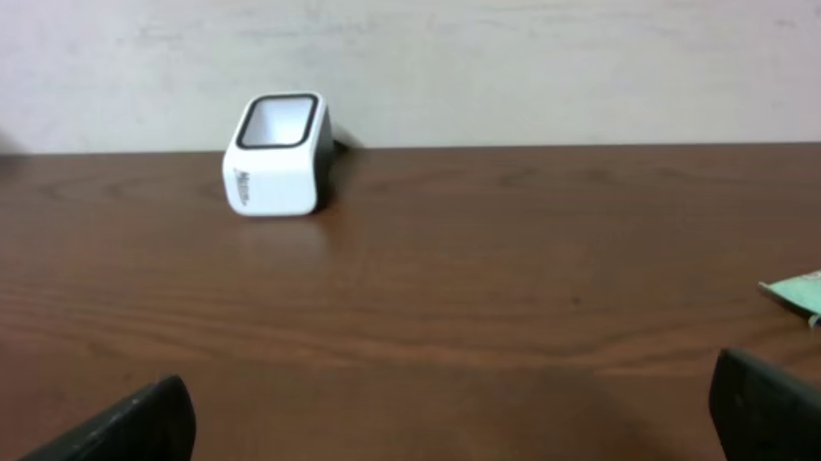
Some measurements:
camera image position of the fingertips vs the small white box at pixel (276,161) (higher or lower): lower
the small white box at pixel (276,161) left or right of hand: left
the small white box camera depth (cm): 48
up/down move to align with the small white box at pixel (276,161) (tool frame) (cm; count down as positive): 8
